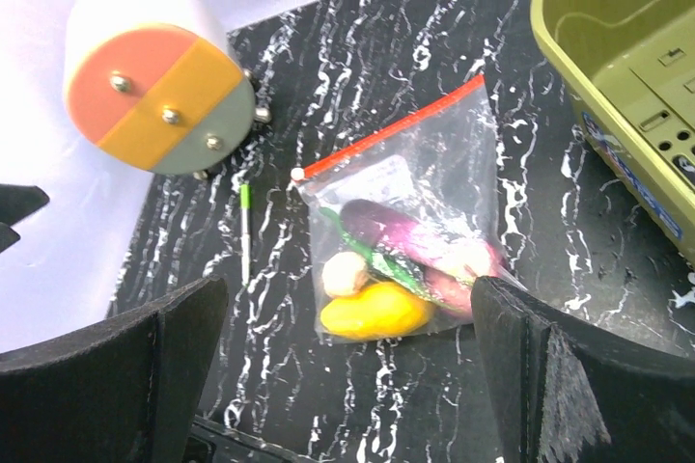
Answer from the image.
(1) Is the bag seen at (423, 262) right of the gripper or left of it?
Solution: right
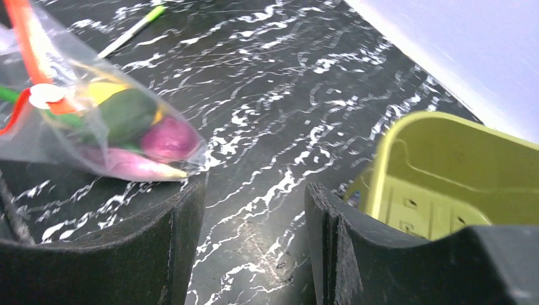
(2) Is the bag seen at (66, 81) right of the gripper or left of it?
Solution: left
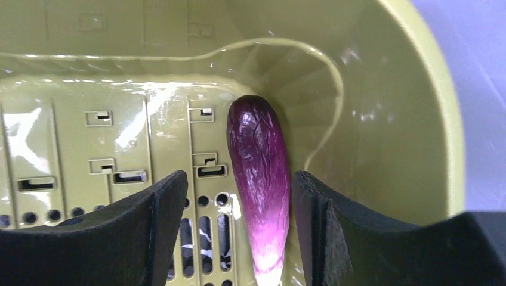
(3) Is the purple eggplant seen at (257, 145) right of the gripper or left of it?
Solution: right
